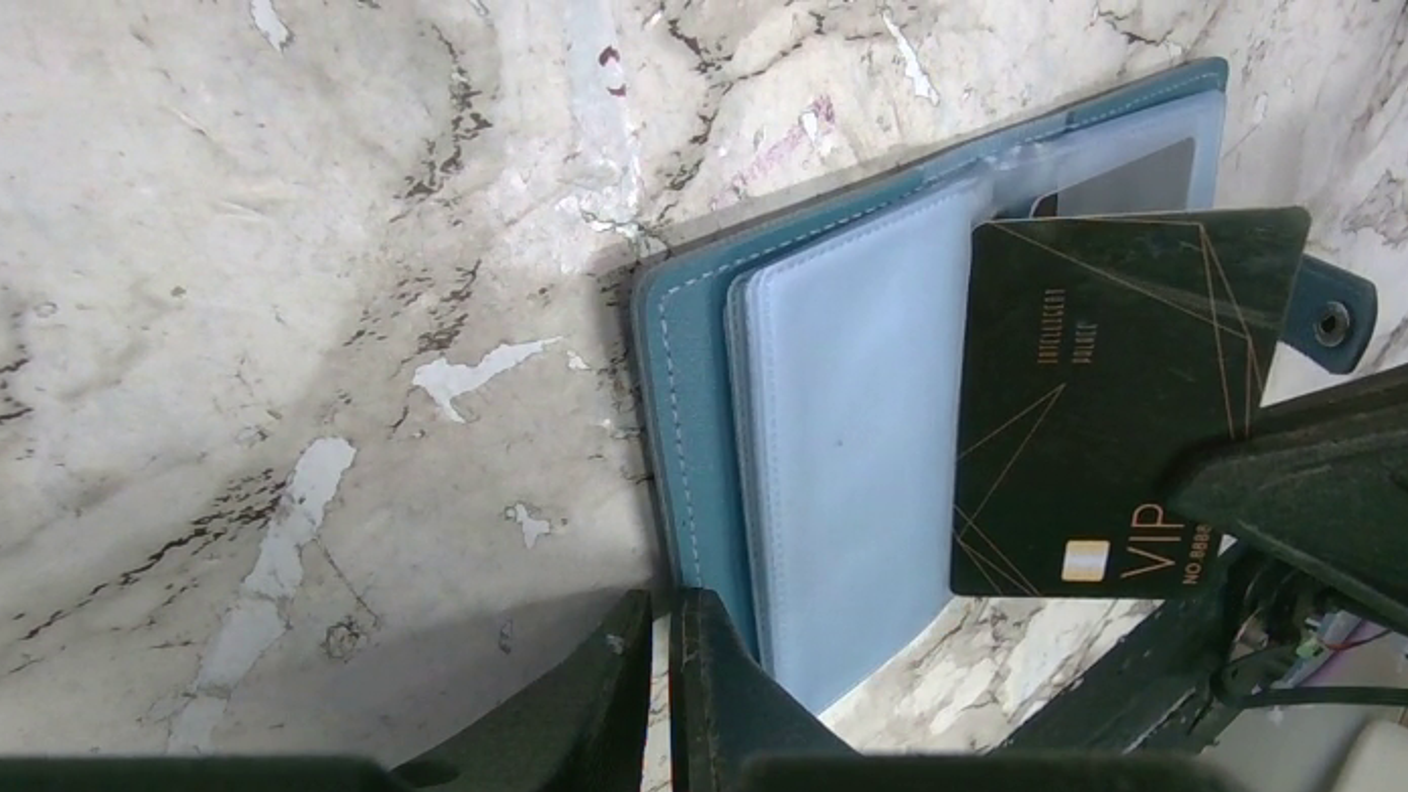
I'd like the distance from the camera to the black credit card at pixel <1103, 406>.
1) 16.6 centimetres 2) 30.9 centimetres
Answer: 1
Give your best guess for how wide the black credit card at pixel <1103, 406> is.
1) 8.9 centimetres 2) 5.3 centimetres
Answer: 2
